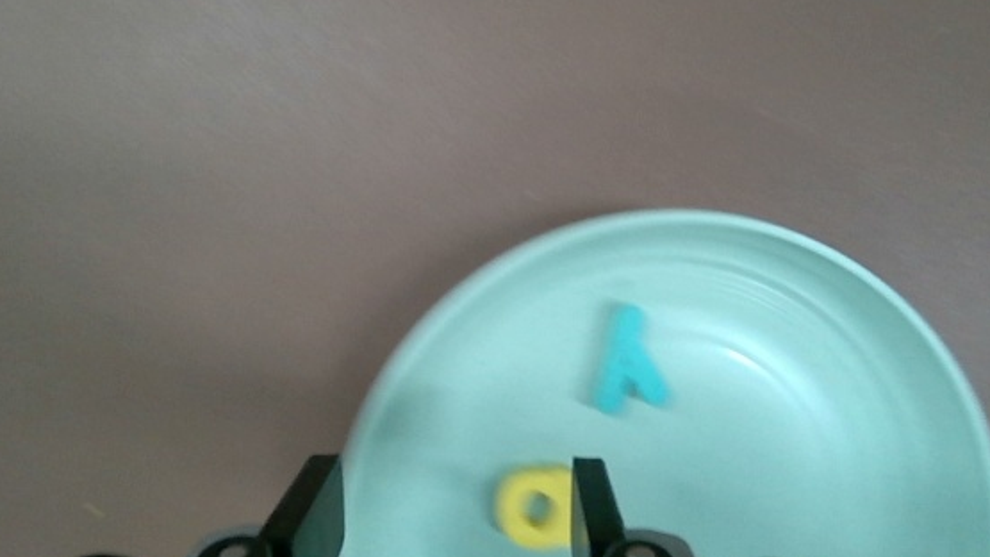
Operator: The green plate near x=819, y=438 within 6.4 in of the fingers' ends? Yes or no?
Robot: Yes.
